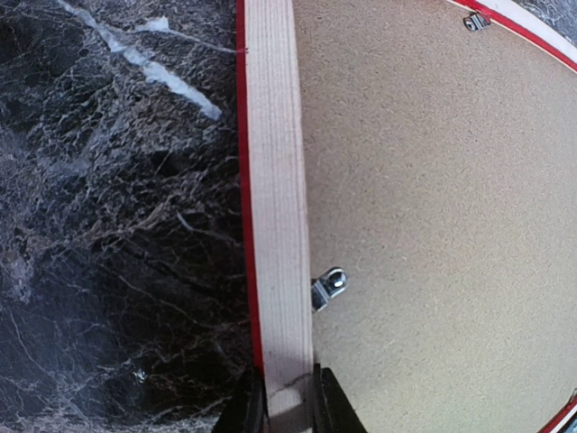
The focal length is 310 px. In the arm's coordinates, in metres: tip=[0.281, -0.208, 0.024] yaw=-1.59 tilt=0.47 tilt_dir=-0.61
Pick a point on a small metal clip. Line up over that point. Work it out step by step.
Small metal clip: at (329, 284)
Spot straight below the gripper: (281, 369)
Offset right in the image ≈ 0.017 m
Offset up in the image ≈ 0.030 m
Image right, in the arm's axes = (cos(yaw), sin(yaw)) = (cos(-1.59), sin(-1.59)) = (-0.019, -1.000)
Image up, in the arm's axes = (-sin(yaw), cos(yaw)) = (1.000, -0.019)
Move = offset right × image right + offset up × image up = 0.017 × (-0.019, -1.000) + 0.030 × (1.000, -0.019) = (0.030, -0.018) m
New position = tip + move = (0.281, -0.208) + (0.030, -0.018) = (0.311, -0.226) m
Length of the move = √(0.030² + (-0.018)²) = 0.035 m
Already lined up (within 0.02 m)? 0.035 ≥ 0.02, so no
